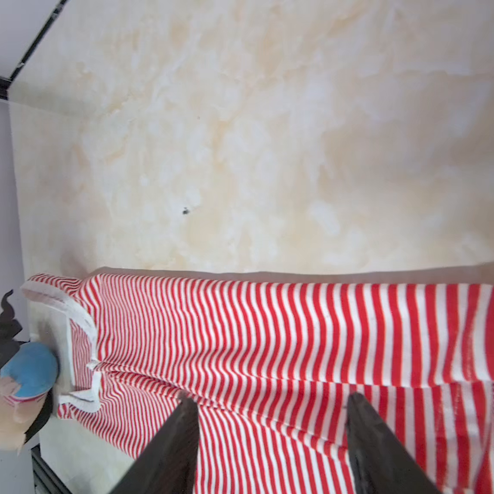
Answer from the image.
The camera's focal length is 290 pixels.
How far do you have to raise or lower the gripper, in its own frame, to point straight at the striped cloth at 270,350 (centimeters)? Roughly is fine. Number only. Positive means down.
7
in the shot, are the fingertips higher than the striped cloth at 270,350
no
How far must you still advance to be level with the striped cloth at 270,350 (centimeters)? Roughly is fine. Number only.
10
